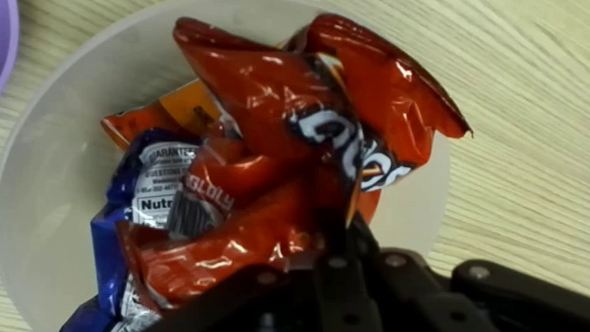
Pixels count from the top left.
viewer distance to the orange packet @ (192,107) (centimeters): 23.5
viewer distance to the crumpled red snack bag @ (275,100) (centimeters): 14.7
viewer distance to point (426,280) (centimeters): 12.3
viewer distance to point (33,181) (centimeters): 20.5
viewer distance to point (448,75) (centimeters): 31.8
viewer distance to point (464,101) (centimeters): 32.9
